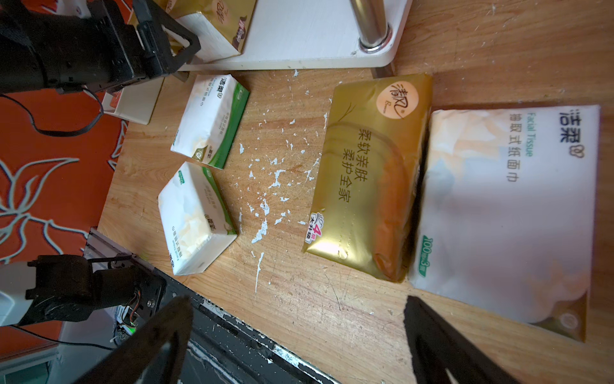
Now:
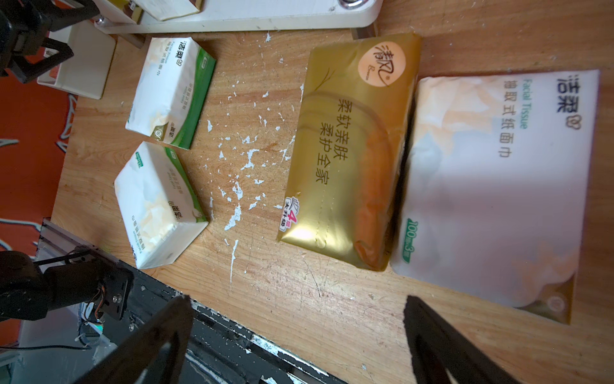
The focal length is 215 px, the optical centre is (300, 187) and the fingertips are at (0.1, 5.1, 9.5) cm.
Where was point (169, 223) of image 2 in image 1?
[204, 233]
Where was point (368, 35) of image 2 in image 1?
[386, 73]
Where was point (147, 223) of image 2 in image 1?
[185, 233]
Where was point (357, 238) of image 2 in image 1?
[376, 251]
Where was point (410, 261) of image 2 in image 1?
[426, 275]
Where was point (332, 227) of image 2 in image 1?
[353, 240]
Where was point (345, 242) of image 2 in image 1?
[365, 254]
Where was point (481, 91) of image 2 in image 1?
[488, 123]
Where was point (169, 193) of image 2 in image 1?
[205, 207]
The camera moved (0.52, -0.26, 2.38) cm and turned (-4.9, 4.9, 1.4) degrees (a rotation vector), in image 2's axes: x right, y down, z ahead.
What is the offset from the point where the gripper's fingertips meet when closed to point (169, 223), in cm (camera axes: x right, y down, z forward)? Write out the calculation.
In image 1: (204, 233)
Lens distortion: small
Corrected for the turn = (204, 233) rotated by (4.9, -4.9, -1.4) degrees = (184, 218)
Disparity in x = 184 − 169 = 15 px
Pixels from centre = 184 − 300 = -116 px
Depth = (focal length × move right − pixels from centre × move ahead) / disparity = (215 × 0.52 − (-116) × 2.38) / 15 = (111.8 − (-276.08)) / 15 = 387.88 / 15 = 25.9 cm
Right of the camera ≈ -15.9 cm
Down from the camera ≈ 4.0 cm
From the fingertips = (right, down, depth) − fingertips = (-15.9, 4.0, 25.9) − (0.1, 5.1, 9.5) = (-16.0, -1.1, 16.4) cm
Between the fingers? no
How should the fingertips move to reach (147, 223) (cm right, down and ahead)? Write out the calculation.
In image 1: (185, 233)
Lens distortion: small
Corrected for the turn = (185, 233) rotated by (4.9, -4.9, -1.4) degrees = (163, 219)
Disparity in x = 163 − 147 = 16 px
Pixels from centre = 163 − 300 = -137 px
Depth = (focal length × move right − pixels from centre × move ahead) / disparity = (215 × 0.52 − (-137) × 2.38) / 16 = (111.8 − (-326.06)) / 16 = 437.86 / 16 = 27.4 cm
Right of the camera ≈ -19.6 cm
Down from the camera ≈ 4.3 cm
From the fingertips = (right, down, depth) − fingertips = (-19.6, 4.3, 27.4) − (0.1, 5.1, 9.5) = (-19.7, -0.8, 17.9) cm
Between the fingers? no
